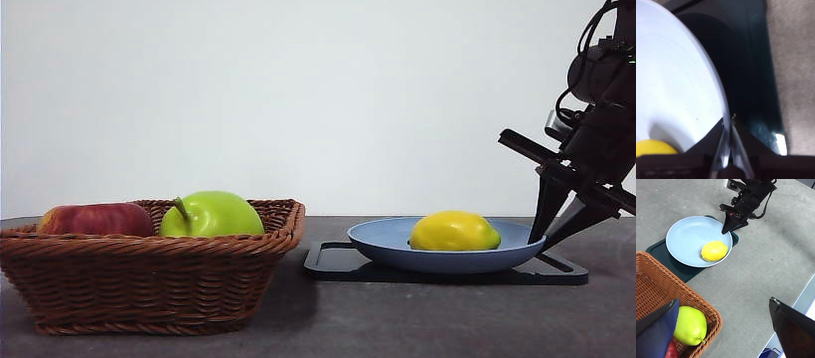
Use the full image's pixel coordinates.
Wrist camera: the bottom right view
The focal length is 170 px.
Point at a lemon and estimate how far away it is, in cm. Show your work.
Location: (714, 251)
Endpoints: (701, 251), (727, 251)
Apparent span = 727 − 701 = 26 px
Real span ≈ 7.6 cm
Distance = focal length × real span / apparent span = 170 × 7.6 / 26 = 49.7 cm
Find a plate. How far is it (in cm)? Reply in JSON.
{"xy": [688, 235], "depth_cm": 56.9}
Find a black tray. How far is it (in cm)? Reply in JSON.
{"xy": [677, 267], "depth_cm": 49.7}
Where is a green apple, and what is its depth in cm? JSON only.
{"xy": [690, 325], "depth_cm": 33.3}
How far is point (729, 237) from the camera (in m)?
0.56
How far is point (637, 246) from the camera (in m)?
0.53
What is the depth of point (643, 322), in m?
0.09
